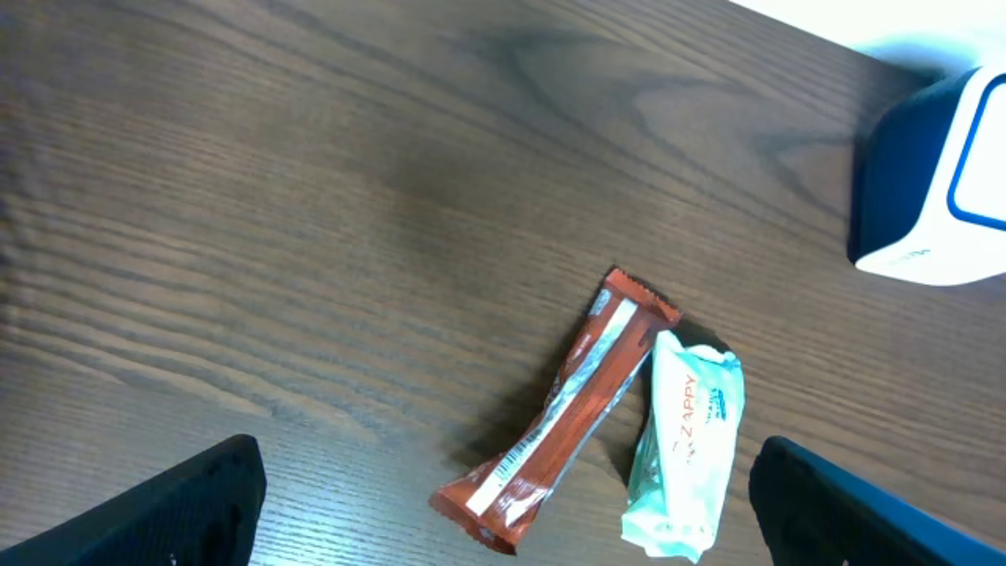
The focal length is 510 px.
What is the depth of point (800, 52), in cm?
37.3
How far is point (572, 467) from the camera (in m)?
0.30
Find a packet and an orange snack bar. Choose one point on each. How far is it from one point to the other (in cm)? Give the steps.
Packet: at (682, 464), depth ≈ 26.5 cm
Orange snack bar: at (491, 502), depth ≈ 25.3 cm
Difference across the image ≈ 10.1 cm
Depth difference = 26.5 - 25.3 = 1.2 cm
Total distance = √(difference across the image² + depth difference²) = √(10.1² + 1.2²) = 10.2 cm
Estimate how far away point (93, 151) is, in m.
0.28
